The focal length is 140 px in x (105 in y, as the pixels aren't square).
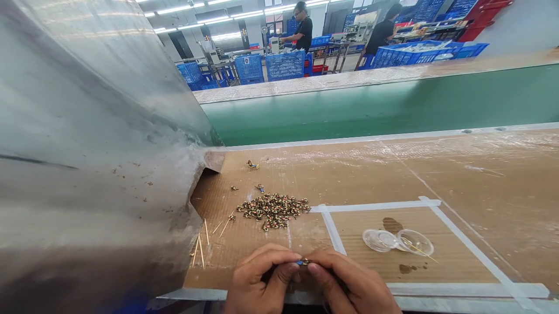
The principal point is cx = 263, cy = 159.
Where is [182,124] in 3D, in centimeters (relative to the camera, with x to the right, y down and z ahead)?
(-14.7, -8.4, 25.4)

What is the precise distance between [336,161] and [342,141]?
103mm

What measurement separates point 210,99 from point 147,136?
938 mm

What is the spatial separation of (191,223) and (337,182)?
32.4 cm

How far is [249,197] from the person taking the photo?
0.321 meters

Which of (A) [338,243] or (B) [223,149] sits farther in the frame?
(B) [223,149]

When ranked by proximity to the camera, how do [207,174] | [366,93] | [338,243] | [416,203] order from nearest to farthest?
[338,243]
[416,203]
[207,174]
[366,93]

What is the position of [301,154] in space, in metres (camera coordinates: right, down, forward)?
(0.111, -0.019, 0.408)

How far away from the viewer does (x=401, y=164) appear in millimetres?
343

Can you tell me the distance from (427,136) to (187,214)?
0.683m

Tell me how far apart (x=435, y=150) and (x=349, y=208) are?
340 millimetres

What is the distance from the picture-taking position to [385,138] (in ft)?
1.398

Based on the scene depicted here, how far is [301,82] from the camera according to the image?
985 millimetres

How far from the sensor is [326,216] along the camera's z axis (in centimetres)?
27.0

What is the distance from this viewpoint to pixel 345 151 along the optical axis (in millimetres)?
398

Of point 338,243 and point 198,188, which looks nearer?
point 338,243

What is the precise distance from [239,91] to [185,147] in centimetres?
98.0

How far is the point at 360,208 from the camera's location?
0.895ft

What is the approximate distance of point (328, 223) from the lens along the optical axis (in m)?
0.259

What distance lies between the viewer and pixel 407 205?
0.267 metres

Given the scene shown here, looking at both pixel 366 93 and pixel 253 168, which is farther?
pixel 366 93

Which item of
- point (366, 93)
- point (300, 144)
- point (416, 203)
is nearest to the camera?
point (416, 203)

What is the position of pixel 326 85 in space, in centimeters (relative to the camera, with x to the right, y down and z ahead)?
(39.5, -62.1, 87.8)
